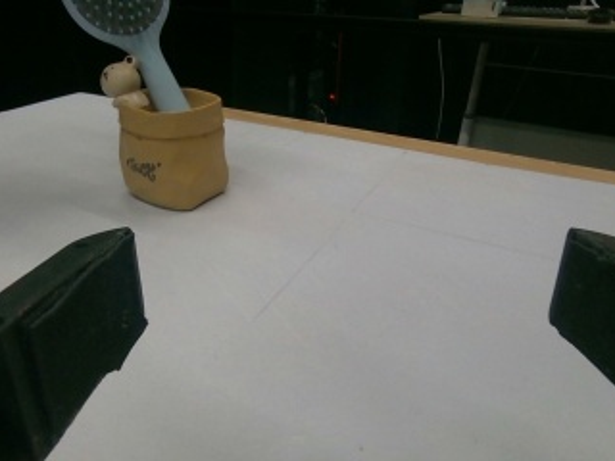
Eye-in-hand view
- Estimate the extra distance from the camera to the brush handle at (156, 73) compared with pixel (348, 285). Answer in a sentence.
- The extra depth of the brush handle at (156, 73) over pixel (348, 285) is 2 in.
- Find the depth of pixel (412, 266). Answer in a sentence.
- Pixel (412, 266) appears at a camera distance of 10 in.
- Distance of the pot at (172, 152) from the lens? Answer in a sentence.
- Along the camera's viewing axis, the pot at (172, 152) is 12 in out.
